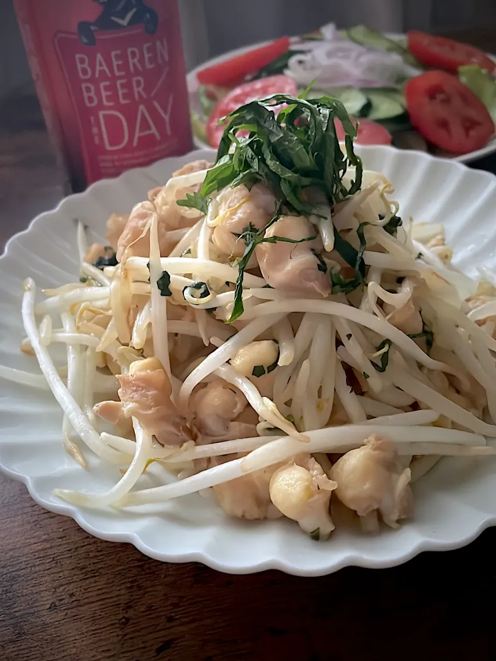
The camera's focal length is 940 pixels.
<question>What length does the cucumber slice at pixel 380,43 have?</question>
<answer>5.2 cm.</answer>
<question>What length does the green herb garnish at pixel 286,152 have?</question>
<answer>6.3 cm.</answer>
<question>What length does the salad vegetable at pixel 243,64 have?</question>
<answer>5.9 cm.</answer>
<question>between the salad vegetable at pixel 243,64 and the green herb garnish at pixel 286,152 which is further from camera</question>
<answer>The salad vegetable.</answer>
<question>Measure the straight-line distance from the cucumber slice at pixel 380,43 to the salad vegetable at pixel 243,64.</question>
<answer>8.9 cm.</answer>
